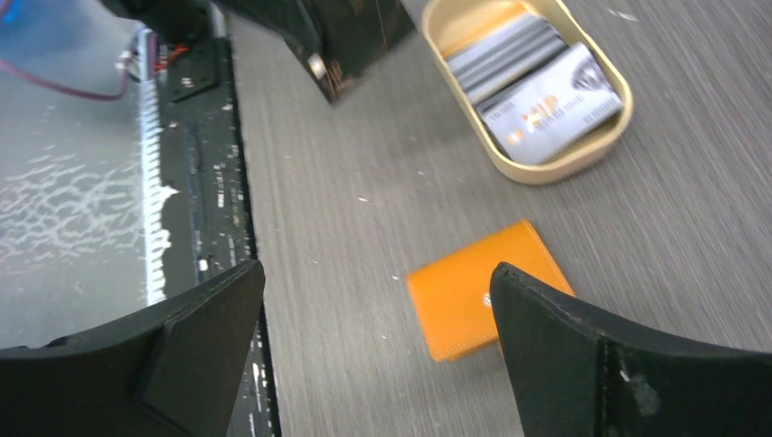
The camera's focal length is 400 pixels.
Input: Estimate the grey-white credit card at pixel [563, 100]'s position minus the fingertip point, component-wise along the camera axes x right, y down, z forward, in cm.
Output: (13.6, -10.7, 13.5)
